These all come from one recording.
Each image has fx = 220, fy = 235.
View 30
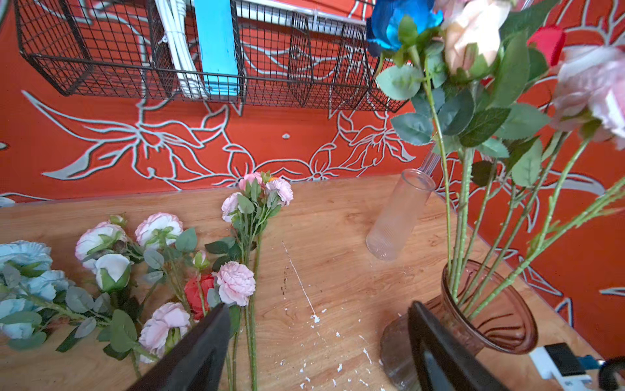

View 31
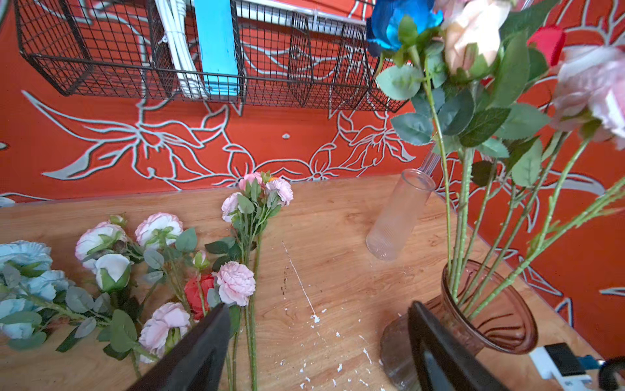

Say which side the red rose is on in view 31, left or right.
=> Left
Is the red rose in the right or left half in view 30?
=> Left
